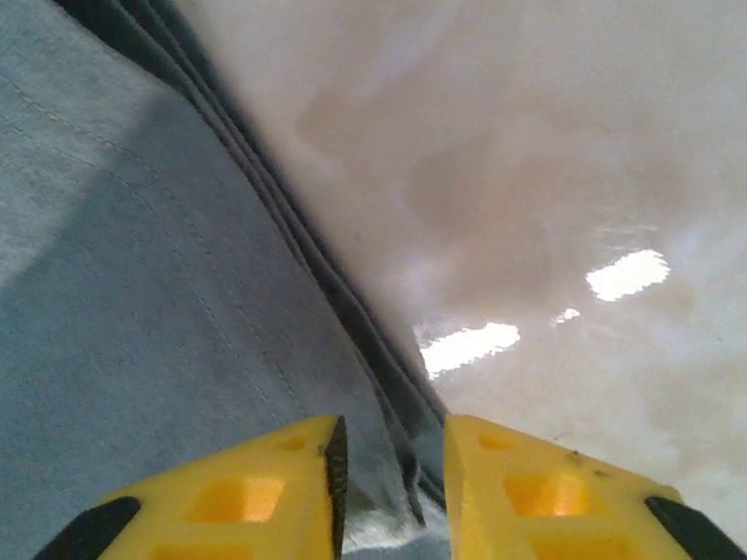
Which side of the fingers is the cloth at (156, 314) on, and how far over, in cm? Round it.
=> left 5 cm
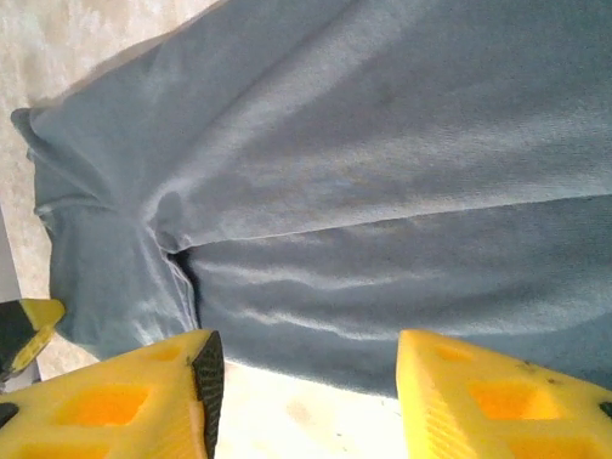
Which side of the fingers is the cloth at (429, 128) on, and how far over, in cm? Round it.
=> right 5 cm
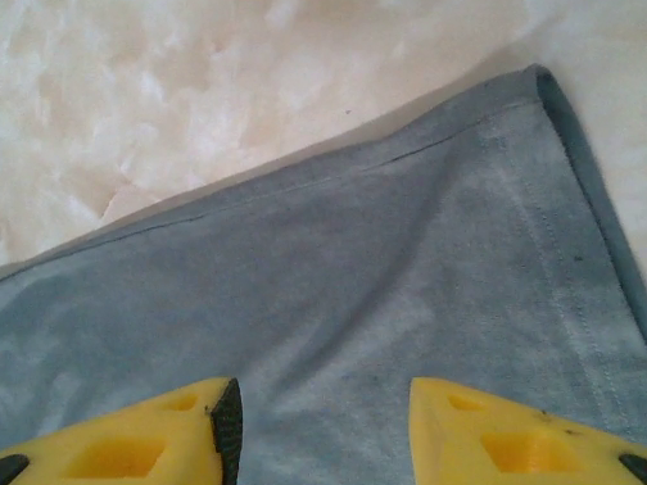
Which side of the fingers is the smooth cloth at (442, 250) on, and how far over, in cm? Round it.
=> right 5 cm
